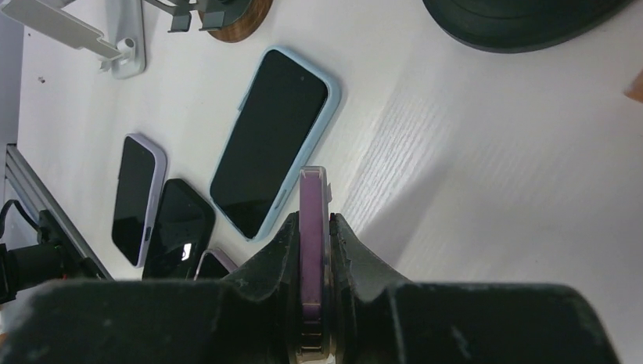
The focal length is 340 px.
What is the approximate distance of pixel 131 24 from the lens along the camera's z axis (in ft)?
1.178

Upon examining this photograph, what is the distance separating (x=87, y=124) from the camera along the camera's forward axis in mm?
460

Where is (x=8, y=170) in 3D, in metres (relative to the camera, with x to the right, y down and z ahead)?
(-0.629, -0.024, 0.673)

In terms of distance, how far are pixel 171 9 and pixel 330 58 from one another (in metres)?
0.135

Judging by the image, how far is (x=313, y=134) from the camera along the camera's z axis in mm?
241

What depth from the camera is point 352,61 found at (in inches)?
9.01

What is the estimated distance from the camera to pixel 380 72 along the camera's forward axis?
21.8 cm

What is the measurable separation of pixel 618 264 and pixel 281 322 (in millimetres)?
180

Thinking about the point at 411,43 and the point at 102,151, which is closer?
the point at 411,43

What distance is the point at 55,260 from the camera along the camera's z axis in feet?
1.682

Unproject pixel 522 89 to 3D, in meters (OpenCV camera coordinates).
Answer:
(0.105, -0.048, 0.176)

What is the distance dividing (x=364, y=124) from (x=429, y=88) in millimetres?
48

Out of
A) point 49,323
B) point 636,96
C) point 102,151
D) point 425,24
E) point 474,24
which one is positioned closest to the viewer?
point 49,323

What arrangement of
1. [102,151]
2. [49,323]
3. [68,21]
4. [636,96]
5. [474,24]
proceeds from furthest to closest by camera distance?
[102,151]
[68,21]
[474,24]
[636,96]
[49,323]

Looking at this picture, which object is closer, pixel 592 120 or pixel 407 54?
pixel 592 120

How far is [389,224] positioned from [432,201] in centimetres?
3.3

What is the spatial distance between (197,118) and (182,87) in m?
0.038

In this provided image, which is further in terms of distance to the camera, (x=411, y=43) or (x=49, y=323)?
(x=411, y=43)

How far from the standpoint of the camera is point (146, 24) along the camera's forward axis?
36.1cm

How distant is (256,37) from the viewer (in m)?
0.275

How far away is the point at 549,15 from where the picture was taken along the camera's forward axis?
6.23 inches

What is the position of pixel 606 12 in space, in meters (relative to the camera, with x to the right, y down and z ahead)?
(0.127, -0.075, 0.150)

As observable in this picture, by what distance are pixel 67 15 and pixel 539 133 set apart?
39.1 centimetres
